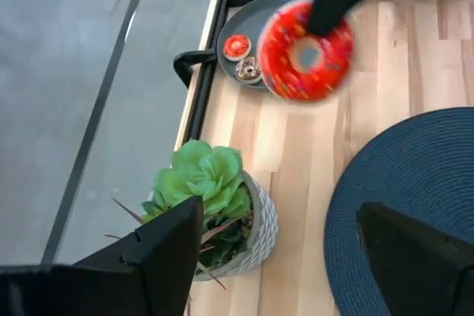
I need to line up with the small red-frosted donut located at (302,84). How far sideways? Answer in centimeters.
1.2 centimeters right or so.

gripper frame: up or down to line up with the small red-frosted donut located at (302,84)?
The gripper should go up.

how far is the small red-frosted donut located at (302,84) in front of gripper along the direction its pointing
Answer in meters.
Something like 0.045 meters.

